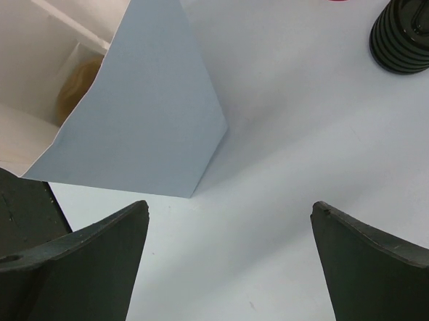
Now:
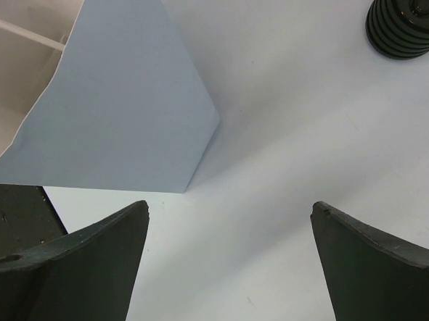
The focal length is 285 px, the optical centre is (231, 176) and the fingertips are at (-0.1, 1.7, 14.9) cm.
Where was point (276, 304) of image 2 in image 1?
[278, 309]
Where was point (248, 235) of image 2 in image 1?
[251, 241]
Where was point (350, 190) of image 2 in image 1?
[352, 198]
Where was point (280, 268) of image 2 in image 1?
[282, 273]
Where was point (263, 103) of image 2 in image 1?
[270, 113]
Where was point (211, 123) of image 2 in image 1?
[219, 131]
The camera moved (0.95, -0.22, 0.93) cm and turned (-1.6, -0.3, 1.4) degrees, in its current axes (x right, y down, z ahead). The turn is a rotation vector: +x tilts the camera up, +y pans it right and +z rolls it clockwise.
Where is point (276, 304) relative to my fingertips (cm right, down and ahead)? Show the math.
In image 1: (278, 309)
Lens distortion: small
With the camera's turn undone = (278, 309) rotated by (1.6, 0.3, -1.4) degrees = (282, 298)
Parallax in x = 282 - 276 = 6 px, too small to triangulate
Estimated depth: about 34.3 cm
Right of the camera: about 5.5 cm
Down from the camera: about 15.6 cm
From the fingertips = (right, down, depth) - fingertips = (5.5, 15.6, 34.3) - (-0.1, 1.7, 14.9) = (5.6, 13.9, 19.4) cm
Between the fingers? no
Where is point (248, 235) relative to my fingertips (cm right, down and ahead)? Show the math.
In image 1: (251, 241)
Lens distortion: small
With the camera's turn undone = (251, 241) rotated by (1.6, 0.3, -1.4) degrees = (254, 232)
Parallax in x = 254 - 248 = 6 px, too small to triangulate
Estimated depth: about 35.2 cm
Right of the camera: about 2.2 cm
Down from the camera: about 7.4 cm
From the fingertips = (right, down, depth) - fingertips = (2.2, 7.4, 35.2) - (-0.1, 1.7, 14.9) = (2.3, 5.7, 20.3) cm
Between the fingers? no
